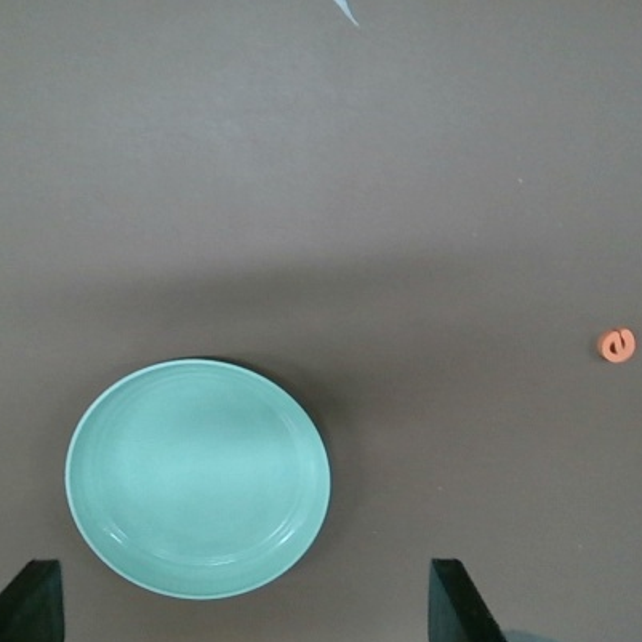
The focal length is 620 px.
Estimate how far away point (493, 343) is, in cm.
47.2
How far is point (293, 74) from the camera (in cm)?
42.2
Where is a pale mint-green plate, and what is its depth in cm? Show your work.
Location: (197, 482)
Endpoints: (66, 478), (329, 478)
Size in pixels = 329 - 66 = 263 px
Real size ≈ 19.7 cm
Depth = focal length × real size / size in pixels = 620 × 19.7 / 263 = 46.4 cm
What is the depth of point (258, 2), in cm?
41.0
